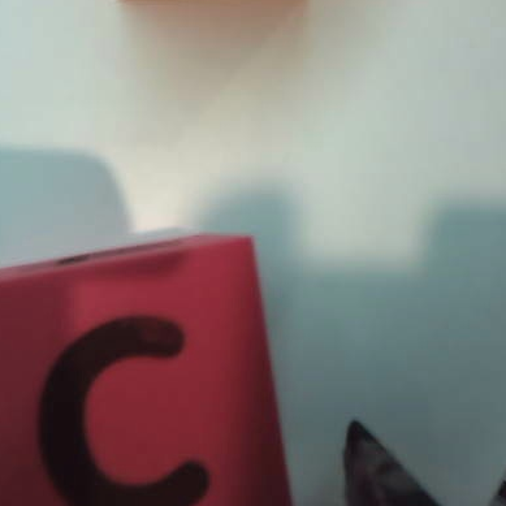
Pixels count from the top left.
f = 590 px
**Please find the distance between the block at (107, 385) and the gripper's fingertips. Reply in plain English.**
The distance from the fingertips to the block at (107, 385) is 1.1 centimetres.

